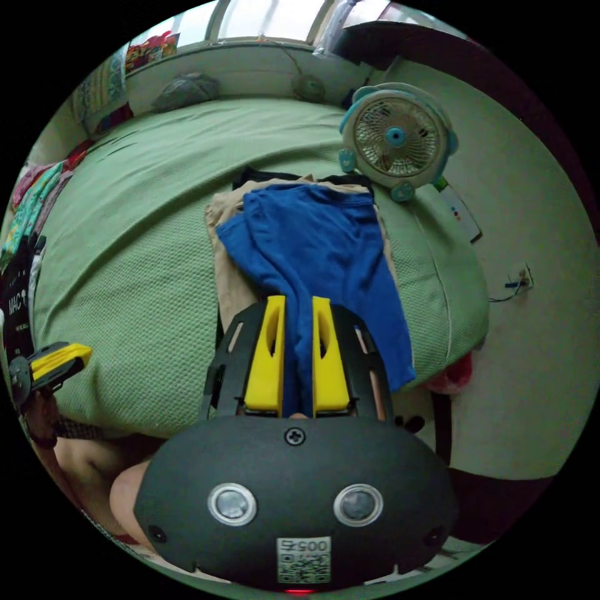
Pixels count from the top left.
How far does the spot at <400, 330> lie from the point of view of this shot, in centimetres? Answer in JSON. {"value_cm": 24.8}
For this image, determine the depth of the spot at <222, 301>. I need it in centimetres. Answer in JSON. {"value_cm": 21.2}
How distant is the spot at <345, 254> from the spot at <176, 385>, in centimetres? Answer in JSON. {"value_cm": 31.0}
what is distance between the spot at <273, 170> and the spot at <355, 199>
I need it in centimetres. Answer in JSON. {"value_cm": 20.7}
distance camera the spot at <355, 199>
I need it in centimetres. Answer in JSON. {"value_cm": 26.8}
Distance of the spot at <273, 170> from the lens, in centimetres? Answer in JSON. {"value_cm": 32.8}
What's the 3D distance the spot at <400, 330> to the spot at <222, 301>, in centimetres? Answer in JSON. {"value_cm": 26.4}
